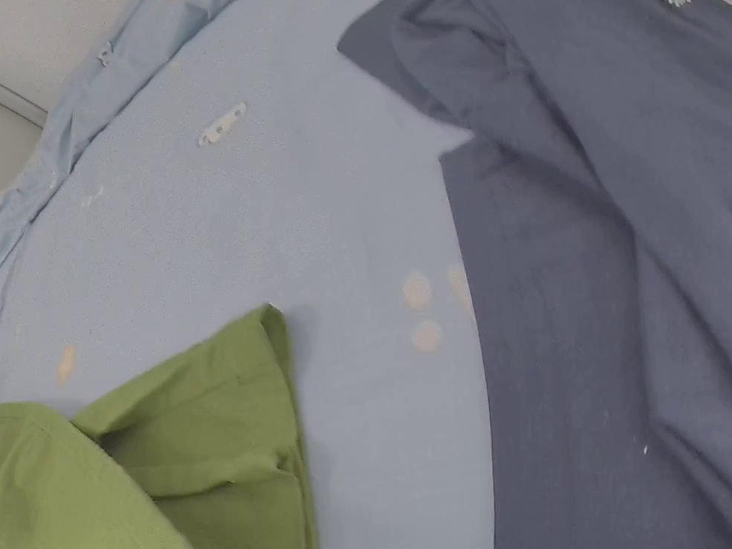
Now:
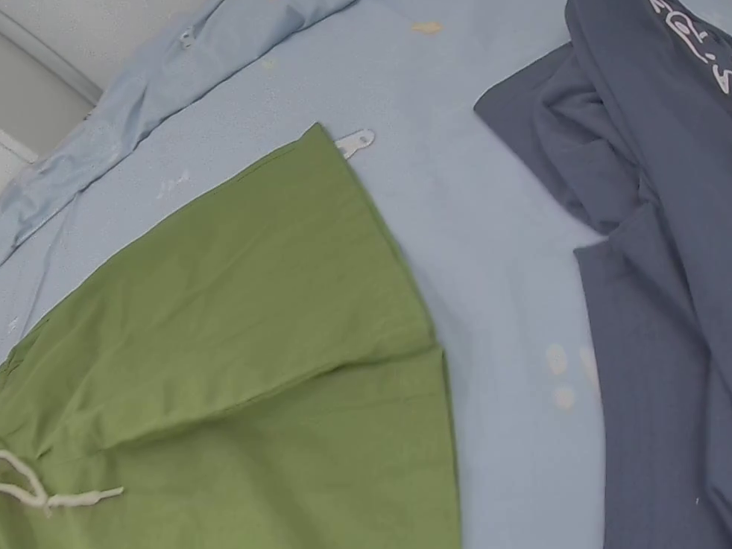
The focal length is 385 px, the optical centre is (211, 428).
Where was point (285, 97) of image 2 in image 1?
[182, 93]
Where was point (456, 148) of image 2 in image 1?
[321, 95]
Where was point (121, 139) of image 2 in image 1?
[57, 165]
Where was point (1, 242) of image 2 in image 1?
out of view
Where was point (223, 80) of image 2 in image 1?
[140, 88]
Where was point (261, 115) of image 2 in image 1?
[162, 115]
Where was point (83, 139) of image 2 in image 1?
[26, 171]
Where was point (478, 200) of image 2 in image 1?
[339, 141]
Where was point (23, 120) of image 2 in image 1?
out of view
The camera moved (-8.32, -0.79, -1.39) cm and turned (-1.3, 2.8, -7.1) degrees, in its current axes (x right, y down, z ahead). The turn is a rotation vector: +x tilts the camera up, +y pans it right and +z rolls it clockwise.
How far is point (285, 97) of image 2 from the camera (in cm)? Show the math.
Match in image 1: (182, 93)
Lens distortion: too large to triangulate
Estimated depth ~ 33.8 cm
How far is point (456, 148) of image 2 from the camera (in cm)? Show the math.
Match in image 1: (321, 95)
Lens distortion: too large to triangulate
Estimated depth ~ 19.7 cm
